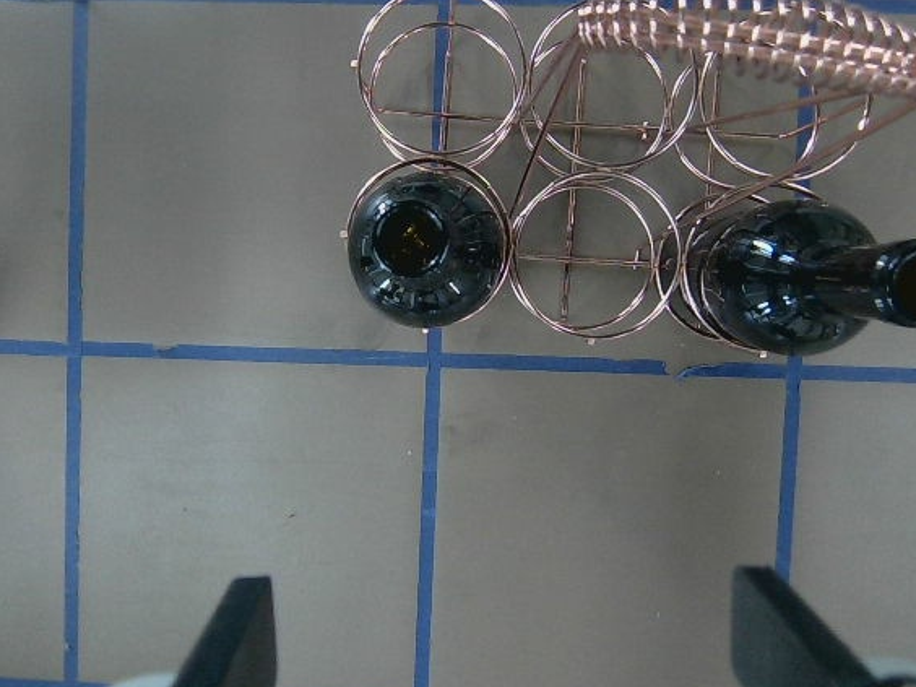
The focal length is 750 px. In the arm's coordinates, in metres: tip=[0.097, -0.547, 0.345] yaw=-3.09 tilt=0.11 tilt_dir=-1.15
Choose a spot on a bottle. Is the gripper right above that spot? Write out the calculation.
Bottle: pixel (790, 276)
Where the gripper would land: (483, 402)
Offset right in the image: about 0.128 m
Offset up in the image: about 0.072 m
Image right, in the arm's axes = (cos(yaw), sin(yaw)) = (cos(-3.09), sin(-3.09)) = (-0.999, -0.052)
Image up, in the arm's axes = (-sin(yaw), cos(yaw)) = (0.052, -0.999)
Move = offset right * image right + offset up * image up = 0.128 * (-0.999, -0.052) + 0.072 * (0.052, -0.999) = (-0.124, -0.079) m
New position = tip + move = (0.097, -0.547) + (-0.124, -0.079) = (-0.027, -0.626) m
Length of the move = sqrt((-0.124)^2 + (-0.079)^2) = 0.147 m
Lined up (within 0.02 m)? 0.147 >= 0.02, so no
